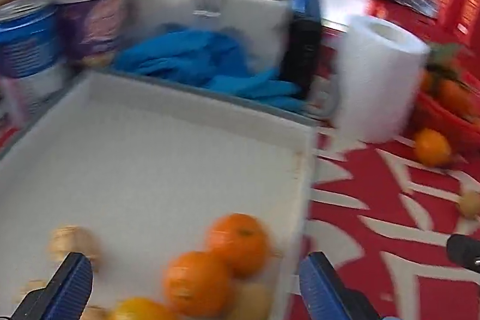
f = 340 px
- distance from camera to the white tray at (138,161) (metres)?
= 0.251
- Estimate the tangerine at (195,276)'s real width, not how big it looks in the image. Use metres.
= 0.034
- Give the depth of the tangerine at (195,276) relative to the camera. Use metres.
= 0.157
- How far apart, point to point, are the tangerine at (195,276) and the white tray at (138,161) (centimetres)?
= 11.9
